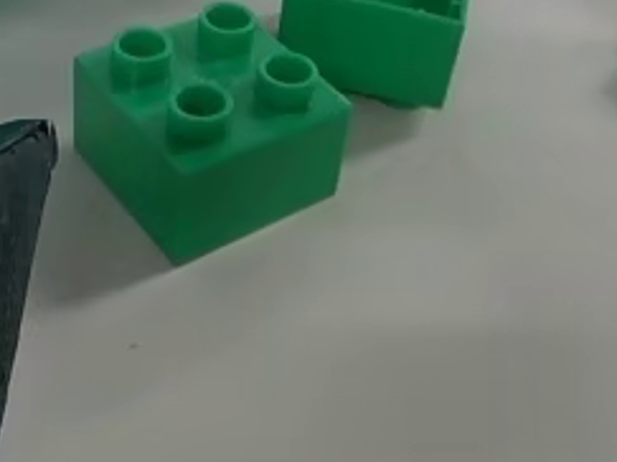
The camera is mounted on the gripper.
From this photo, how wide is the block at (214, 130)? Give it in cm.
3.9
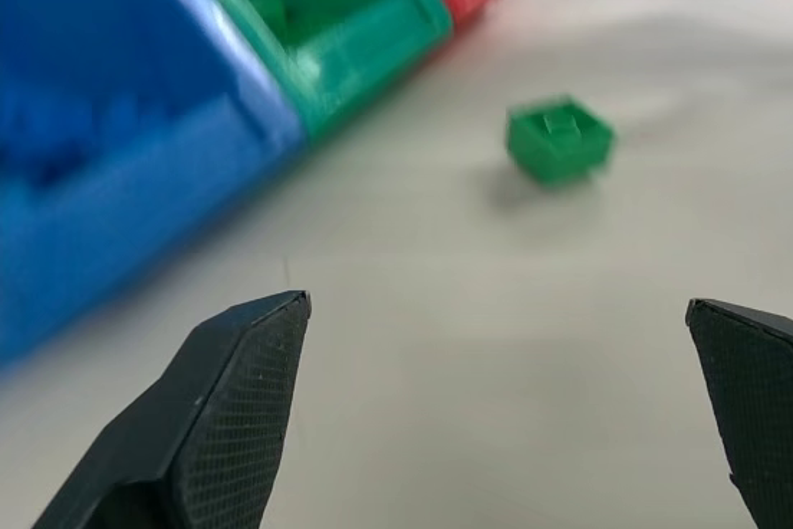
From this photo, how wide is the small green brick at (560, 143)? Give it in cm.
4.2
